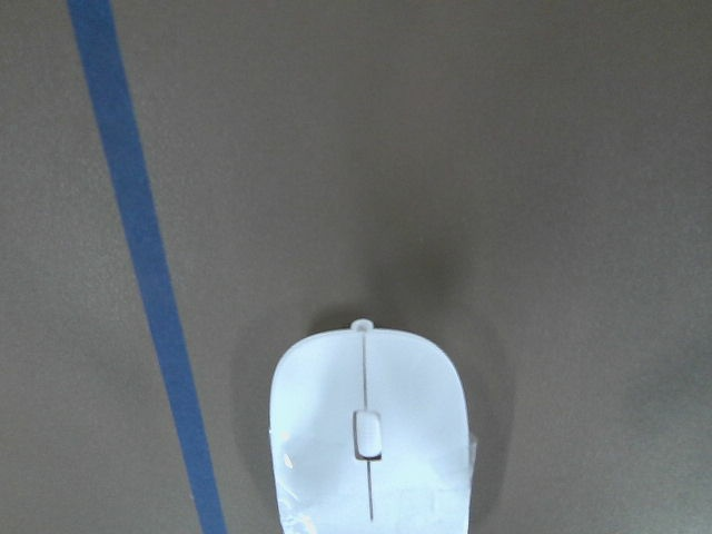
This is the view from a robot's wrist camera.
**Question:** From this vantage point, how far off is the point at <100, 359>? Roughly is fine.
**Answer:** Approx. 168mm.

**Question:** What distance is the point at <261, 481> from the camera at? Roughly is fine.
**Answer:** Approx. 192mm.

**Question:** Taking 90mm as the threshold, is the point at <223, 264> beyond it from the camera?
**Answer:** Yes.

**Question:** Depth-wise, which is further back, the point at <473, 108> or the point at <1, 448>?
**Answer:** The point at <1, 448>.

**Question:** What's the distance between the point at <537, 455> and the point at <1, 448>? Roughly is fine.
**Answer:** Approx. 197mm.

**Question:** Depth to the point at <537, 455>, please. Roughly is fine.
**Answer:** Approx. 178mm.

